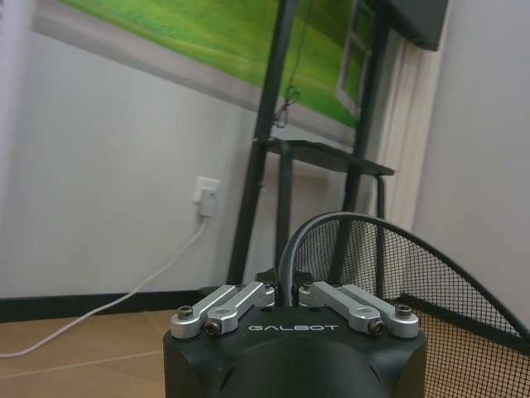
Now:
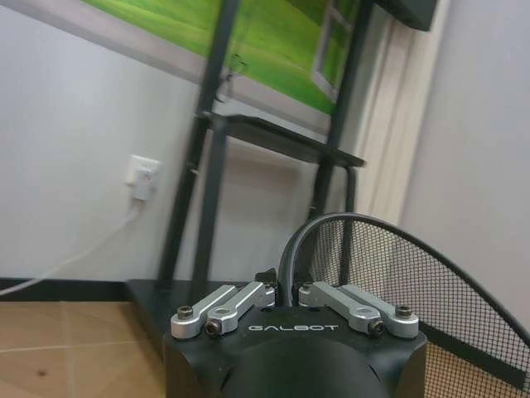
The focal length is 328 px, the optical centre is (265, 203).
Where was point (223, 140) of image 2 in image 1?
[290, 163]
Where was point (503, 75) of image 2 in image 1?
[500, 88]
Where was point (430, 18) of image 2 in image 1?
[437, 39]
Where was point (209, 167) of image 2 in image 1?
[281, 187]
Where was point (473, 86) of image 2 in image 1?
[474, 97]
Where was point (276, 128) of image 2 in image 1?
[331, 150]
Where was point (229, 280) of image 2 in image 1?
hidden
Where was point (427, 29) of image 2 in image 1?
[436, 49]
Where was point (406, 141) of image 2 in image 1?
[417, 147]
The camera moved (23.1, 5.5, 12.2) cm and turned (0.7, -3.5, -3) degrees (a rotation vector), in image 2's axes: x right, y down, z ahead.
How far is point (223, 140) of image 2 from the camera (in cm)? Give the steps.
In image 1: (290, 163)
Lens distortion: small
Without the rotation = (290, 163) rotated by (-0.7, 3.5, 3) degrees = (312, 169)
Disparity in x = 312 - 223 = 89 px
Pixels from centre = 312 - 265 = 47 px
Depth = (focal length × move right - pixels from centre × move ahead) / disparity = (328 × 23.1 - 47 × 12.2) / 89 = (7576.8 - 573.4) / 89 = 7003.4 / 89 = 78.7 cm
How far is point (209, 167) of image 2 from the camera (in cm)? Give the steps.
In image 1: (281, 187)
Lens distortion: small
Without the rotation = (281, 187) rotated by (-0.7, 3.5, 3) degrees = (302, 192)
Disparity in x = 302 - 209 = 93 px
Pixels from centre = 302 - 265 = 37 px
Depth = (focal length × move right - pixels from centre × move ahead) / disparity = (328 × 23.1 - 37 × 12.2) / 93 = (7576.8 - 451.4) / 93 = 7125.4 / 93 = 76.6 cm
